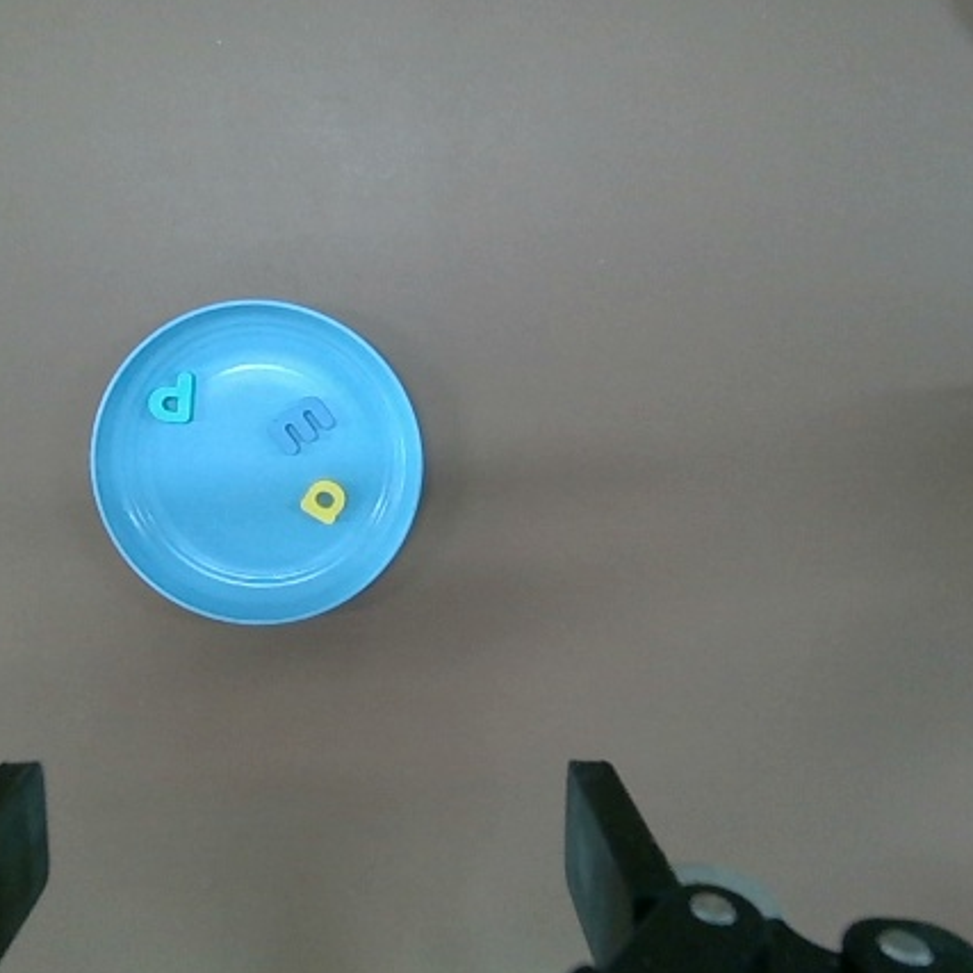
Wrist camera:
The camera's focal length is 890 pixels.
Does the round mid-blue glossy plate at (254, 450) measure less than 0.1m in width?
Answer: no
Horizontal centring check: should the round mid-blue glossy plate at (254, 450) move left or right, with the camera held still?
Answer: right
